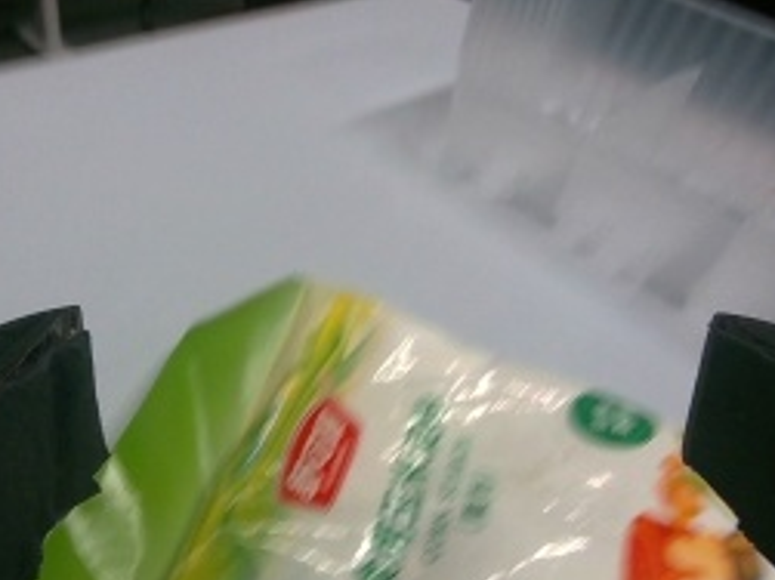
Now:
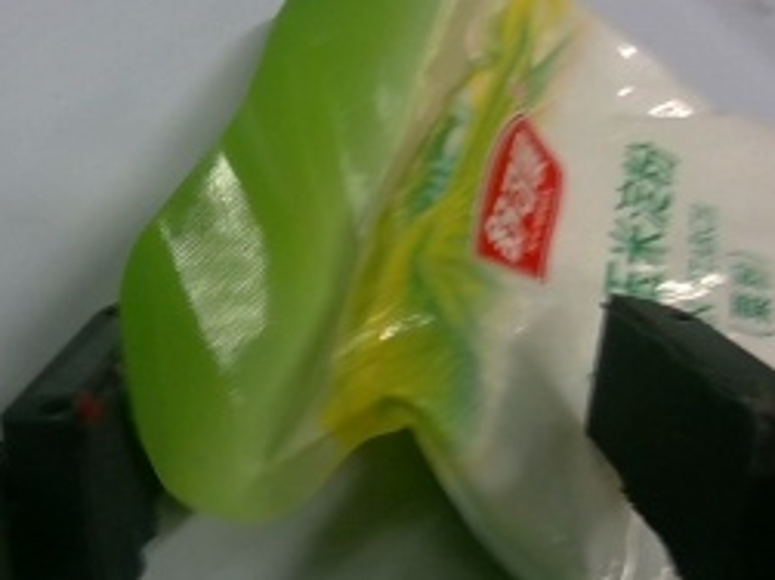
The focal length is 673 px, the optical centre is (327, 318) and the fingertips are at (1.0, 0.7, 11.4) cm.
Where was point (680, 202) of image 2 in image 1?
[447, 438]
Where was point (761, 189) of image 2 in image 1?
[505, 421]
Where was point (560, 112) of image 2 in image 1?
[361, 387]
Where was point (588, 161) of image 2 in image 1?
[382, 417]
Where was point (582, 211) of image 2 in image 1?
[369, 455]
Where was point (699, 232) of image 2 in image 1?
[454, 460]
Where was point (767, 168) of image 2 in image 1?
[513, 404]
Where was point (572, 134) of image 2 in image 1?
[371, 399]
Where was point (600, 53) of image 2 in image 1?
[397, 339]
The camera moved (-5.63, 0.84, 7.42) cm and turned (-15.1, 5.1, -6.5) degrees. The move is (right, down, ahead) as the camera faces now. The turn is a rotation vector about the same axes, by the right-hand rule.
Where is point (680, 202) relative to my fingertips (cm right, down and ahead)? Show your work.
Match in image 1: (447, 438)
Lens distortion: small
Corrected for the turn = (447, 438) rotated by (15.1, -5.1, 6.5) degrees = (381, 268)
Parallax in x = 381 - 680 = -299 px
Pixels from centre = 381 - 327 = 54 px
Depth = (focal length × move right - pixels from centre × move ahead) / parallax = (673 × (-5.63) - 54 × 7.42) / (-299) = (-3788.99 - 400.68) / (-299) = -4189.67 / (-299) = 14.0 cm
Right of the camera = (x - centre x) × depth / focal length = (680 - 327) × 14.0 / 673 = 7.3 cm
Down from the camera = (y - centre y) × depth / focal length = (202 - 318) × 14.0 / 673 = -2.4 cm
From the fingertips = (right, down, depth) - fingertips = (7.3, -2.4, 14.0) - (1.0, 0.7, 11.4) = (6.3, -3.1, 2.6) cm
Between the fingers? no
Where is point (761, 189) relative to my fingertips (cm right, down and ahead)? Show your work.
Match in image 1: (505, 421)
Lens distortion: small
Corrected for the turn = (505, 421) rotated by (15.1, -5.1, 6.5) degrees = (438, 258)
Parallax in x = 438 - 761 = -323 px
Pixels from centre = 438 - 327 = 111 px
Depth = (focal length × move right - pixels from centre × move ahead) / parallax = (673 × (-5.63) - 111 × 7.42) / (-323) = (-3788.99 - 823.62) / (-323) = -4612.61 / (-323) = 14.3 cm
Right of the camera = (x - centre x) × depth / focal length = (761 - 327) × 14.3 / 673 = 9.2 cm
Down from the camera = (y - centre y) × depth / focal length = (189 - 318) × 14.3 / 673 = -2.7 cm
From the fingertips = (right, down, depth) - fingertips = (9.2, -2.7, 14.3) - (1.0, 0.7, 11.4) = (8.2, -3.4, 2.9) cm
Between the fingers? no
